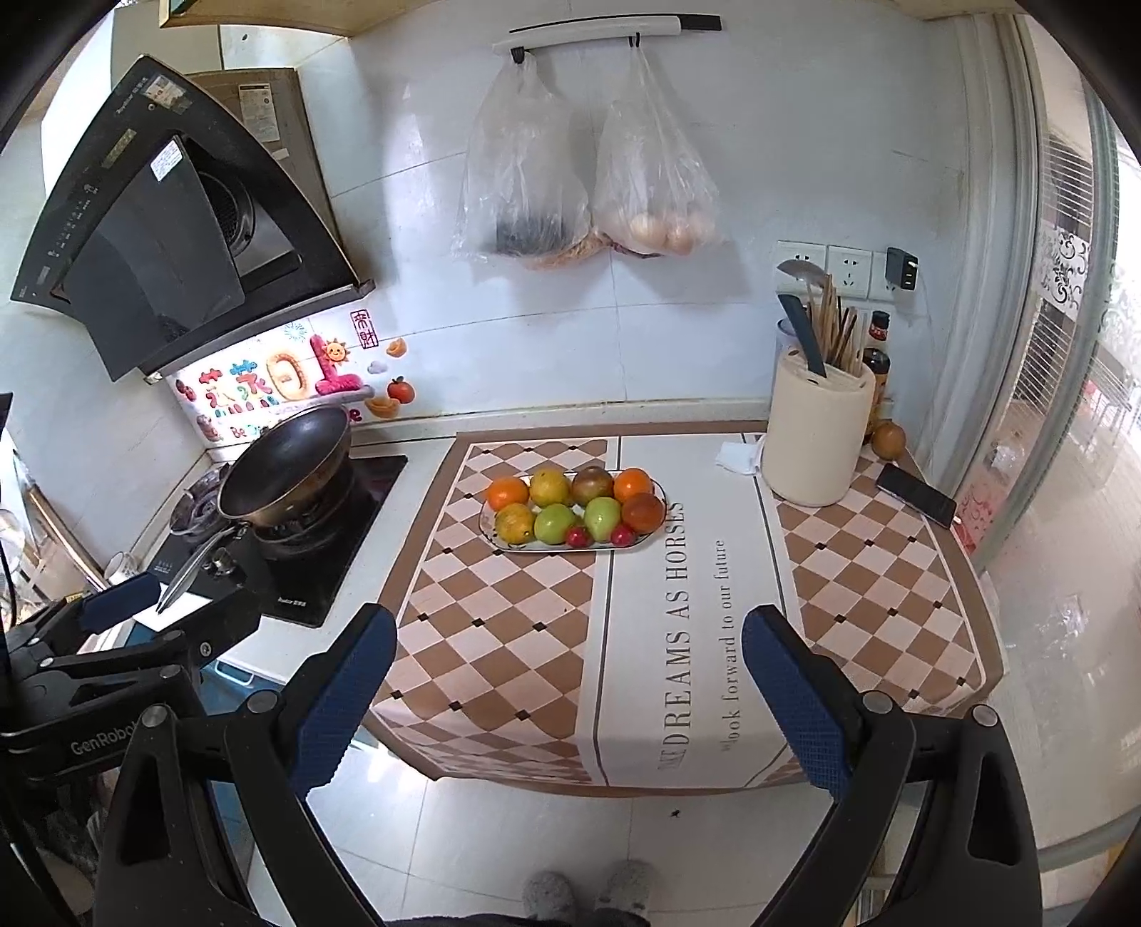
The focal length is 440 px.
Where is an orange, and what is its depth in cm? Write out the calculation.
Location: (508, 490)
Edges: (486, 499), (527, 486)
Span in the image = sqrt((527 - 486)**2 + (499 - 486)**2) = 43 px
True span ~ 6.2 cm
Distance = focal length * true span / span in the image = 440 * 6.2 / 43 = 63.4 cm
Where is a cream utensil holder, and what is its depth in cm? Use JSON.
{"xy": [818, 420], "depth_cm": 50.2}
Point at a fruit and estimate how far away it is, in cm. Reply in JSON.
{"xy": [643, 510], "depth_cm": 55.0}
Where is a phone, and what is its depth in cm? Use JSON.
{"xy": [893, 480], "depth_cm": 58.2}
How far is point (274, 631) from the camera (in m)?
0.56
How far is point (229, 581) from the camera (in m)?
0.65
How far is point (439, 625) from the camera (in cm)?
54.4
